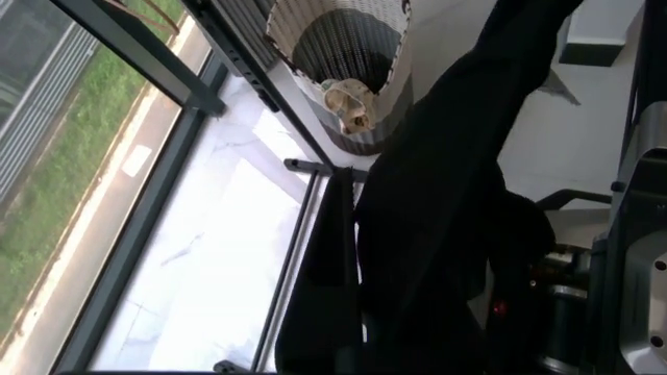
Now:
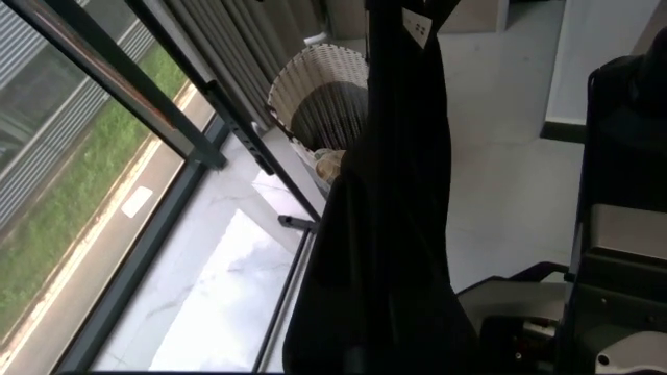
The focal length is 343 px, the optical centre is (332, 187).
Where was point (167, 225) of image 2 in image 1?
[170, 178]
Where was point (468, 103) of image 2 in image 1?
[477, 27]
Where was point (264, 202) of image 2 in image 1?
[266, 148]
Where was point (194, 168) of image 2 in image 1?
[192, 116]
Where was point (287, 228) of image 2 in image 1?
[293, 172]
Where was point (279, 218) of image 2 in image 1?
[285, 161]
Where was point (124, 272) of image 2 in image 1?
[133, 226]
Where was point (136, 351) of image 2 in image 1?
[154, 298]
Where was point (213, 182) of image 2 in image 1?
[213, 130]
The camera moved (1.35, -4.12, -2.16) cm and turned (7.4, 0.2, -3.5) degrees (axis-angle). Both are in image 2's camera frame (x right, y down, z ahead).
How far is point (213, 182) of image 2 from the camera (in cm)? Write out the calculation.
In image 1: (213, 130)
Lens distortion: small
With the camera's turn undone = (213, 130) rotated by (-7.4, -0.2, 3.5) degrees = (216, 168)
Parallax in y = 168 - 182 = -14 px
Pixels from centre = 168 - 187 = -19 px
Depth = (focal length · move down - pixels from centre · move ahead) / parallax = (343 · (-4.12) - (-19) · (-2.16)) / (-14) = (-1413.16 - 41.04) / (-14) = -1454.2 / (-14) = 103.9 cm
